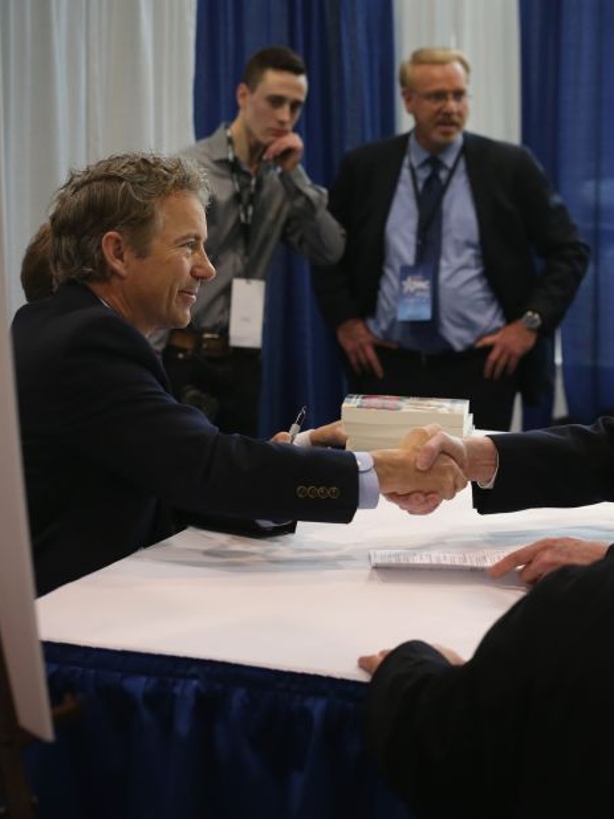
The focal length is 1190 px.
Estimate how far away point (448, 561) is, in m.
2.06
